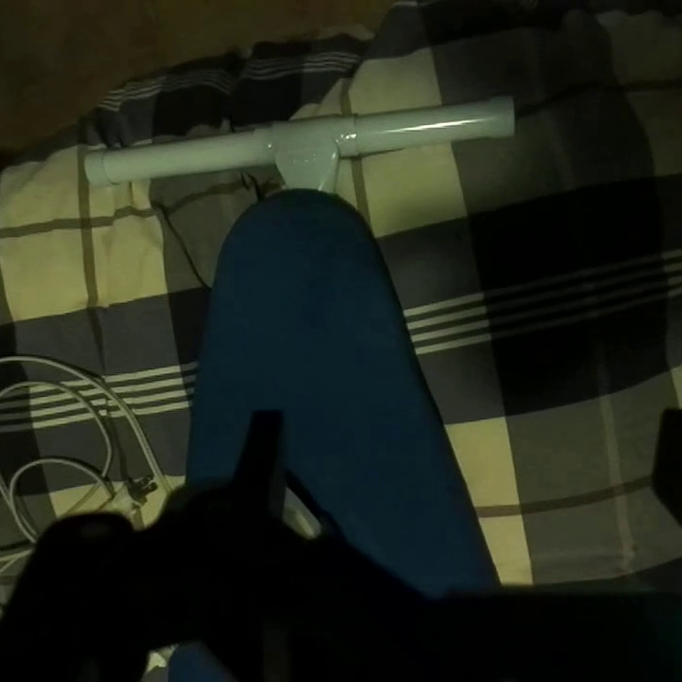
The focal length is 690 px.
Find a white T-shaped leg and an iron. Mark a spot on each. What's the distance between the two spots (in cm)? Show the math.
White T-shaped leg: pixel (302, 146), depth ≈ 54.2 cm
Iron: pixel (302, 513), depth ≈ 55.9 cm
Offset in the image plane ≈ 29.1 cm
Depth offset = 55.9 − 54.2 = 1.7 cm
Total distance = √(offset in the image plane² + depth offset²) = √(29.1² + 1.7²) = 29.1 cm
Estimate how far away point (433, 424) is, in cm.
54.3
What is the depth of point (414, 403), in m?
0.54
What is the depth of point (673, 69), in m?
0.56
